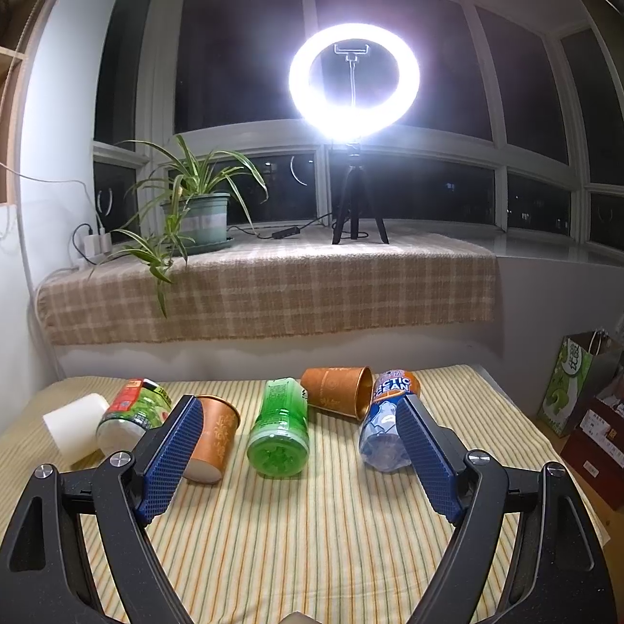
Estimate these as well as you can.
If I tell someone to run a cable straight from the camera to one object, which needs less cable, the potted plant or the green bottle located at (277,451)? the green bottle
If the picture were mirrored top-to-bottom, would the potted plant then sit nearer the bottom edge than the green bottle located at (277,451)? yes
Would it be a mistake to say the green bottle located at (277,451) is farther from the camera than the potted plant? yes
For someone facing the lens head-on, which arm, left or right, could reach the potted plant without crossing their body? right
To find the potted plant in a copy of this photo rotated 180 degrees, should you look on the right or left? right
